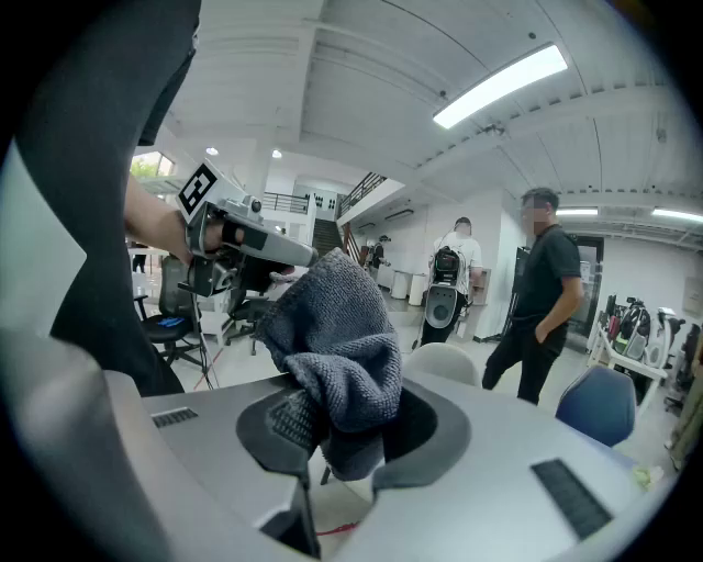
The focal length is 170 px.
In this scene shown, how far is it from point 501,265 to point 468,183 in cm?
168.0

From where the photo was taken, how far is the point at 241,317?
160.9cm

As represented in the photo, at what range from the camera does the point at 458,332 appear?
8.794ft

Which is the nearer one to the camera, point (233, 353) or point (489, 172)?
point (233, 353)

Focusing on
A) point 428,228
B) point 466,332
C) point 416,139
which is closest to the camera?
point 416,139

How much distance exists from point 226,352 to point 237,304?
58.6 cm

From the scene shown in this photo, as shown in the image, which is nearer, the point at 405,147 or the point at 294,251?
the point at 294,251

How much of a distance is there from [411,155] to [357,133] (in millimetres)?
956

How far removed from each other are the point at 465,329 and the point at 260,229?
10.681 ft

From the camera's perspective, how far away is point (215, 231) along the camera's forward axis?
0.141 metres

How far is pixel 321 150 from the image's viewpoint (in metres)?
2.095

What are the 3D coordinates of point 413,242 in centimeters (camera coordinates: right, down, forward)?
(170.7, -124.8, 466.9)

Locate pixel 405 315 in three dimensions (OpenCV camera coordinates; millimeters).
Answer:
(1060, 656, 3390)

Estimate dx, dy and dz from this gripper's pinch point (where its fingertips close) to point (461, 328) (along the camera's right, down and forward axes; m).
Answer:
(1.891, 0.733, 2.505)

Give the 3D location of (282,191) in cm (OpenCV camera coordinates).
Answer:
(-371.0, -475.9, 748.4)

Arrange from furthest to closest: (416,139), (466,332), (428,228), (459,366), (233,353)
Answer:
1. (428,228)
2. (466,332)
3. (416,139)
4. (233,353)
5. (459,366)

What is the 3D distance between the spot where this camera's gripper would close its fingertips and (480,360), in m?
2.862

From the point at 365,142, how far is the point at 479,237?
2.684 m

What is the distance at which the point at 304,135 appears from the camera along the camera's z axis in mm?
1945

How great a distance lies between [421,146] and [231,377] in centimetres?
374.0

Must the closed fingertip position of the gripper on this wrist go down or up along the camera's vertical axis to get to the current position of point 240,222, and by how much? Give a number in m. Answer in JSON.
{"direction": "up", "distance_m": 0.117}

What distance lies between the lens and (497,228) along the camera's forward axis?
2410 mm

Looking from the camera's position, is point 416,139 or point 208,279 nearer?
point 208,279

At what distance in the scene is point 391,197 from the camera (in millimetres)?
3559

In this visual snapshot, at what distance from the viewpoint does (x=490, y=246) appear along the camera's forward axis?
2541 mm

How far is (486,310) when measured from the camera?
8.447ft

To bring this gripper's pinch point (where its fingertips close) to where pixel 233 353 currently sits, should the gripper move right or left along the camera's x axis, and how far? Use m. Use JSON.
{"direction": "left", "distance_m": 1.362}
